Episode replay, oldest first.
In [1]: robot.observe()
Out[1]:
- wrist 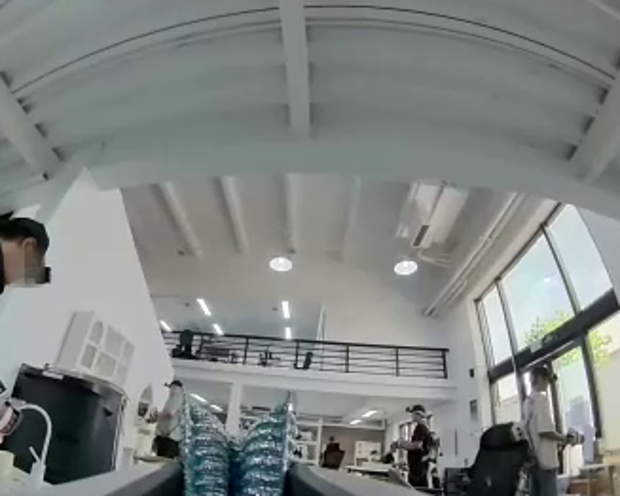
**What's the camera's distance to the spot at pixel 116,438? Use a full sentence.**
Measured from the camera, the spot at pixel 116,438 is 1.10m away.

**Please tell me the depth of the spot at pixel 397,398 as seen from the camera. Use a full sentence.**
The camera sees the spot at pixel 397,398 at a depth of 5.53m.

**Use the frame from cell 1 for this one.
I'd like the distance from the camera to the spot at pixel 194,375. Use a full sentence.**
The spot at pixel 194,375 appears at a camera distance of 5.47m.

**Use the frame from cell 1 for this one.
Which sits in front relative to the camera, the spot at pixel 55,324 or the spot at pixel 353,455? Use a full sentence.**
Checking the spot at pixel 55,324 against the spot at pixel 353,455, the one with less depth is the spot at pixel 55,324.

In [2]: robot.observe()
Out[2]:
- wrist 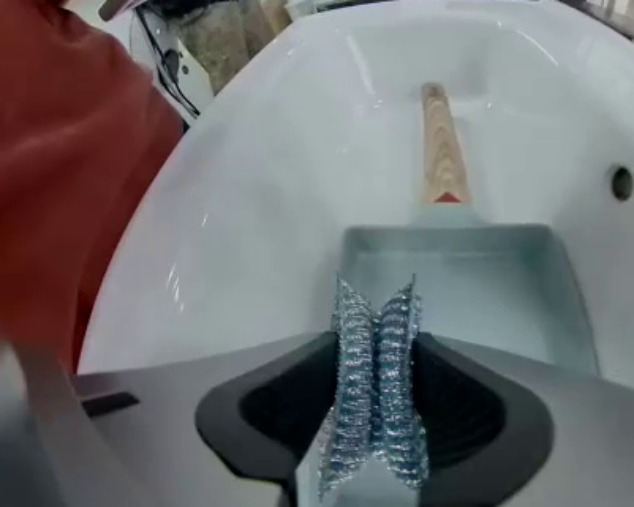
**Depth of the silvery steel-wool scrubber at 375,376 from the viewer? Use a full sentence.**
The photo places the silvery steel-wool scrubber at 375,376 at a depth of 0.09m.

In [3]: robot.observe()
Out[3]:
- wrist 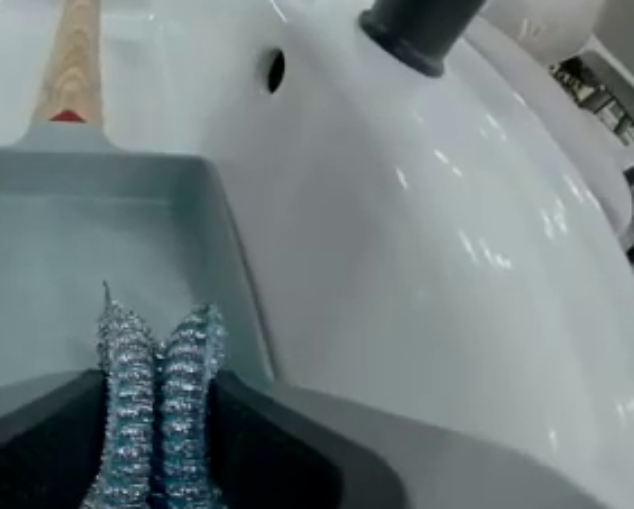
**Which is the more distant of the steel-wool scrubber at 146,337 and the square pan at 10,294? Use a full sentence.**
From the camera's viewpoint, the farther of the steel-wool scrubber at 146,337 and the square pan at 10,294 is the square pan.

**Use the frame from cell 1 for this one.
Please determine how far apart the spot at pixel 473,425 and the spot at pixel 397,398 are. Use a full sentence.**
The spot at pixel 473,425 and the spot at pixel 397,398 sit about 1.64m from each other.

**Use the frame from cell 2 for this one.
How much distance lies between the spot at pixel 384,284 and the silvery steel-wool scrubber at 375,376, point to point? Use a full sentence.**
In the real scene, the spot at pixel 384,284 and the silvery steel-wool scrubber at 375,376 are separated by 0.10m, point to point.

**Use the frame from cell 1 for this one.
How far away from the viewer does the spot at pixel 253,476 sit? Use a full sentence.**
Looking through the camera, the spot at pixel 253,476 is about 0.07m away.

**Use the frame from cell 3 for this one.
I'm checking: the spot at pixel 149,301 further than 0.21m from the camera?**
No

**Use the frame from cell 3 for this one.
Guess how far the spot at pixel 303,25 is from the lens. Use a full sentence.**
The estimated depth of the spot at pixel 303,25 from the camera is 0.13m.

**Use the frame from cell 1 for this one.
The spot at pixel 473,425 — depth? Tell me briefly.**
The spot at pixel 473,425 sits 4.81m from the camera.

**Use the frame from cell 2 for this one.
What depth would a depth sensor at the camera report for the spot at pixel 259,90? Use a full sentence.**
Along the camera's viewing axis, the spot at pixel 259,90 is 0.18m out.

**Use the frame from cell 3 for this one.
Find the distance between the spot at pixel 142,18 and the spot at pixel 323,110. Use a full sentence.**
As the crow flies, the spot at pixel 142,18 to the spot at pixel 323,110 is 0.24m.

